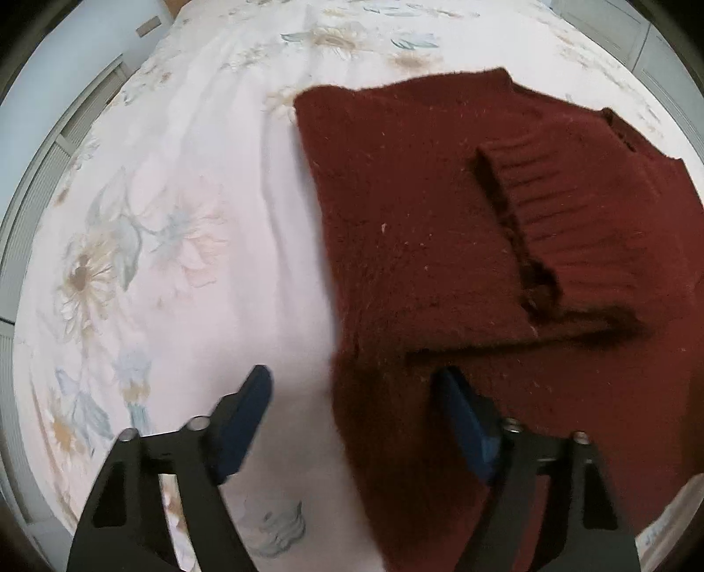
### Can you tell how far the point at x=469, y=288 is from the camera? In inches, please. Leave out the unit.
4.1

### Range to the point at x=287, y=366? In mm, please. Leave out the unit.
121

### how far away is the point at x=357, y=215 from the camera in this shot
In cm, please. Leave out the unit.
11.7

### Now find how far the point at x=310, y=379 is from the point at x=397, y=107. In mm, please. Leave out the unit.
157

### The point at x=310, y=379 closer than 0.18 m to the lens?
Yes

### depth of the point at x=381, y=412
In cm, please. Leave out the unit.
9.9

